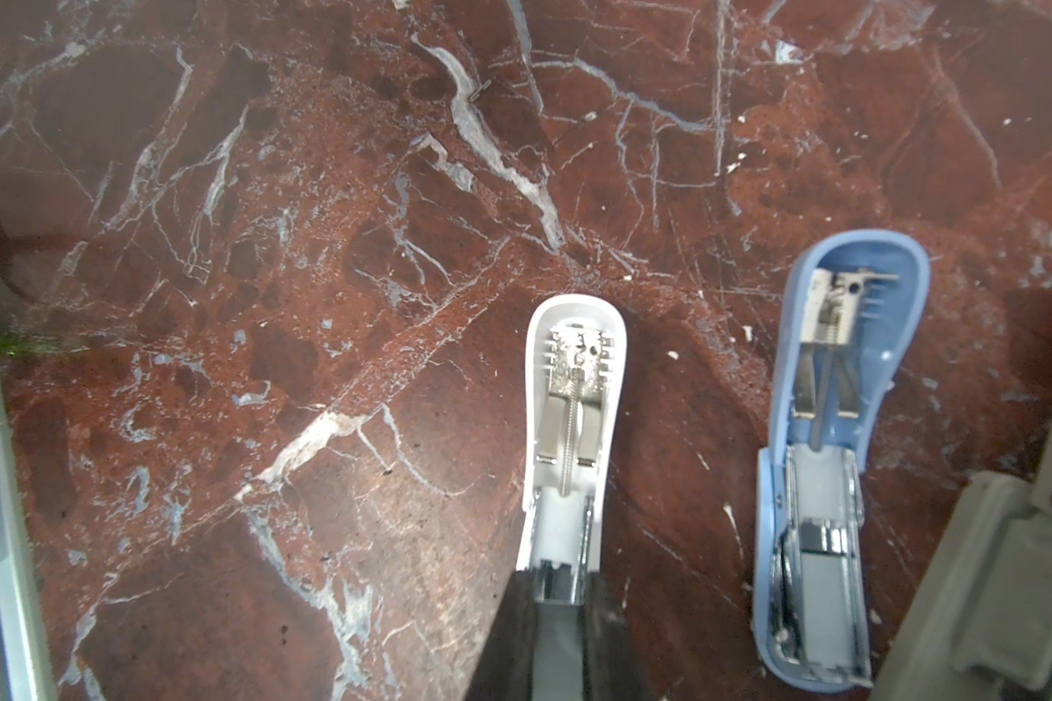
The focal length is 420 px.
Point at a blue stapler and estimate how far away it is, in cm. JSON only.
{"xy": [855, 297], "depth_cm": 10.4}
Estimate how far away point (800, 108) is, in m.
0.159
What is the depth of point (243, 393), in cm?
16.3
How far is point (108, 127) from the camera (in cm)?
21.0
